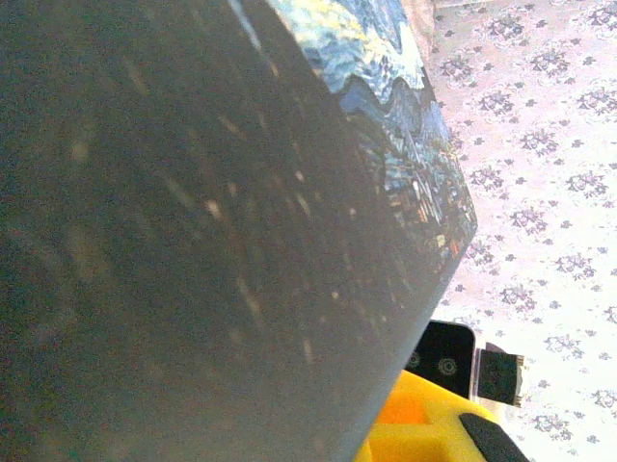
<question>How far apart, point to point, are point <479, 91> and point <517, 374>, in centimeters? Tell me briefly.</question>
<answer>The 3D distance between point <479, 91> and point <517, 374> comes to 53.0 cm.</answer>
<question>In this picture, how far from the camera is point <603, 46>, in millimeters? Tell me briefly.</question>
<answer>The distance between the lens and point <603, 46> is 505 mm.</answer>
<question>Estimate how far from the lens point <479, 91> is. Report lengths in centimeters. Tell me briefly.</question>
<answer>Point <479, 91> lies at roughly 56.8 cm from the camera.</answer>
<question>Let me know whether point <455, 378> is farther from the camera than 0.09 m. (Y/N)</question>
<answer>Y</answer>
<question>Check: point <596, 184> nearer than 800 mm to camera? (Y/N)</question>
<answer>Y</answer>
